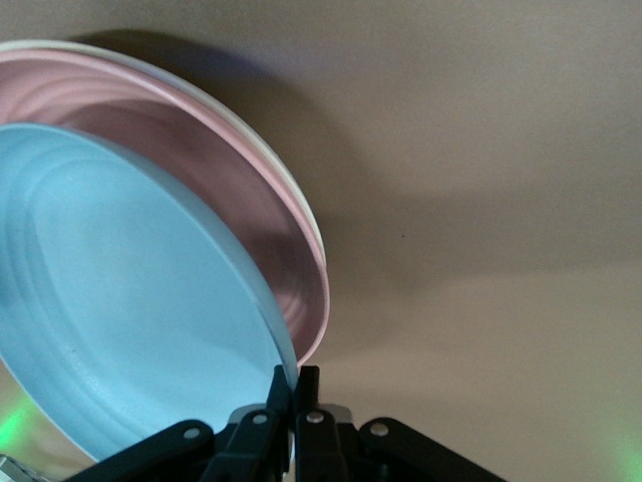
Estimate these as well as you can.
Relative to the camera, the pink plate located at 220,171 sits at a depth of 17 cm.
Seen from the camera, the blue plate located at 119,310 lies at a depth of 20 cm.
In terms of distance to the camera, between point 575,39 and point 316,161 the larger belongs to point 316,161.
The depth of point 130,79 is 14 cm.
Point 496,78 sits 14 cm from the camera.
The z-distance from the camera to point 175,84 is 14 cm.
